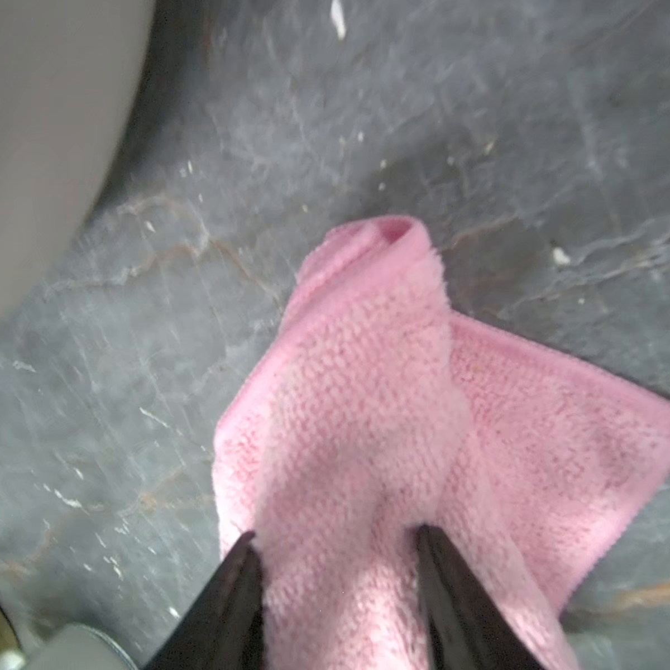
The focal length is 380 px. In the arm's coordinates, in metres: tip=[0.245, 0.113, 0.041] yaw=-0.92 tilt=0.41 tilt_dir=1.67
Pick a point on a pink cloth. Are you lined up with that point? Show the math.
Pink cloth: at (551, 443)
Spot straight below the gripper: (383, 465)
Gap right in the image ≈ 0.049 m
Gap up in the image ≈ 0.021 m
Image right, in the arm's axes = (cos(yaw), sin(yaw)) = (cos(-0.92), sin(-0.92)) = (0.606, -0.796)
Image up, in the arm's axes = (-sin(yaw), cos(yaw)) = (0.796, 0.606)
Move = gap right × image right + gap up × image up = 0.049 × (0.606, -0.796) + 0.021 × (0.796, 0.606) = (0.046, -0.026) m
Goal = tip + move = (0.245, 0.113) + (0.046, -0.026) = (0.291, 0.087) m
Distance to move = √(0.046² + (-0.026)²) = 0.053 m
Lined up (within 0.02 m)? 0.053 ≥ 0.02, so no
